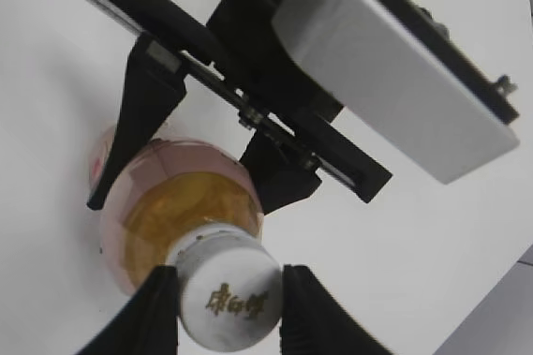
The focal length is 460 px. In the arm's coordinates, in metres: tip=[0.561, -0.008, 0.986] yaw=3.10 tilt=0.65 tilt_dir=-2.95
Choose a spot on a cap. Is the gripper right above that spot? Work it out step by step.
Cap: at (229, 302)
Where the gripper would land: (231, 304)
Error right in the picture ~ -0.005 m
Error up in the picture ~ 0.005 m
Picture right, in the arm's axes = (cos(yaw), sin(yaw)) = (cos(3.10), sin(3.10)) = (-0.999, 0.042)
Picture up, in the arm's axes = (-sin(yaw), cos(yaw)) = (-0.042, -0.999)
Move = error right * picture right + error up * picture up = -0.005 * (-0.999, 0.042) + 0.005 * (-0.042, -0.999) = (0.005, -0.005) m
Goal = tip + move = (0.561, -0.008) + (0.005, -0.005) = (0.566, -0.013) m
Distance to move = sqrt(0.005**2 + (-0.005)**2) = 0.007 m
Lined up (within 0.02 m)? 0.007 < 0.02, so yes
